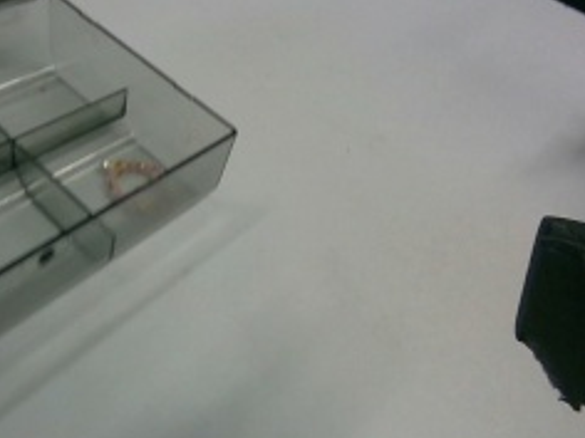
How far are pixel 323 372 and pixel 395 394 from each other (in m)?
0.029

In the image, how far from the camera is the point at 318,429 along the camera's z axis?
194 mm

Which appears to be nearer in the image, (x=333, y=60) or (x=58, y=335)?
(x=58, y=335)

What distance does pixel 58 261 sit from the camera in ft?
0.538

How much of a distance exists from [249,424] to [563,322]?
129 millimetres

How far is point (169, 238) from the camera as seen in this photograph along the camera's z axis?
0.735 ft

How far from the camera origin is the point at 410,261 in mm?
262

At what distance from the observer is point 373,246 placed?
0.854ft

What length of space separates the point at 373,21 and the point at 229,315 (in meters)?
0.281

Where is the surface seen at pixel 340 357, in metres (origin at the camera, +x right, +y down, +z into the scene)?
(0.018, 0.054, 0.216)

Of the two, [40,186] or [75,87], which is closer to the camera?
[40,186]

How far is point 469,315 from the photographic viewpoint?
253mm

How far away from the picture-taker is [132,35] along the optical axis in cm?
30.7

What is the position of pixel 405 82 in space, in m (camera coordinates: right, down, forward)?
(0.071, -0.089, 0.364)

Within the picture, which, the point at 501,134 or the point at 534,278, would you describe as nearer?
the point at 534,278

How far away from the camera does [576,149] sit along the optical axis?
0.373m

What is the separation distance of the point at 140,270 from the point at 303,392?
0.255 feet
